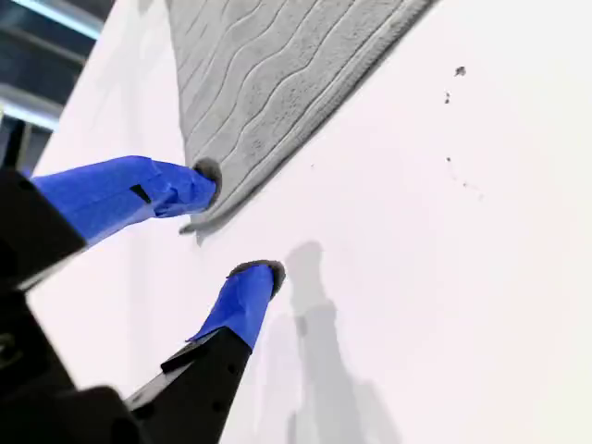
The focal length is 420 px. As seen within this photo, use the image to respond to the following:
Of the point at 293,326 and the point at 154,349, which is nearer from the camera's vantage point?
the point at 293,326

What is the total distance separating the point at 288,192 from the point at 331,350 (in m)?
0.07

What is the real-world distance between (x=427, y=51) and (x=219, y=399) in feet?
0.42

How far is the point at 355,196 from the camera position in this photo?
0.16 metres

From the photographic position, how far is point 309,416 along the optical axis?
147 millimetres

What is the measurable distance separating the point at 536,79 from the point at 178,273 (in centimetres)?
18.8

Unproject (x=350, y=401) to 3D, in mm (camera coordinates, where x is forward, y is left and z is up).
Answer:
(137, -17, -59)

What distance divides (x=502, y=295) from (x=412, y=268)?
2.8 centimetres

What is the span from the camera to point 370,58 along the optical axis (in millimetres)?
163

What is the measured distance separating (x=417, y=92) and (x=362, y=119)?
0.02 metres

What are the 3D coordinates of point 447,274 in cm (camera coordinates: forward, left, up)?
(12.3, -4.4, -1.5)

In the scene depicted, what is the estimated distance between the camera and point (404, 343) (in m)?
0.13

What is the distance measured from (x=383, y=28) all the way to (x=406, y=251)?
3.41 inches

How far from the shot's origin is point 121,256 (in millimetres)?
290

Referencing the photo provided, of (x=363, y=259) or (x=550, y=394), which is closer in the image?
(x=550, y=394)

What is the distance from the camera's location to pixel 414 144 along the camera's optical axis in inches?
5.60

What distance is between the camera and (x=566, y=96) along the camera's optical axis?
10.9 cm

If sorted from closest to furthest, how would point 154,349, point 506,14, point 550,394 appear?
point 550,394, point 506,14, point 154,349

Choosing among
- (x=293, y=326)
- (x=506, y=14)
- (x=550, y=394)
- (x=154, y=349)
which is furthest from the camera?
(x=154, y=349)

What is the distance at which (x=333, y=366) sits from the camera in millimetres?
146

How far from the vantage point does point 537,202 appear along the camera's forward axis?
0.359 ft

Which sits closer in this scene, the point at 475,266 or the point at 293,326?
the point at 475,266

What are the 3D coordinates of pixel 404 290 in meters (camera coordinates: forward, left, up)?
(0.133, -0.033, -0.022)
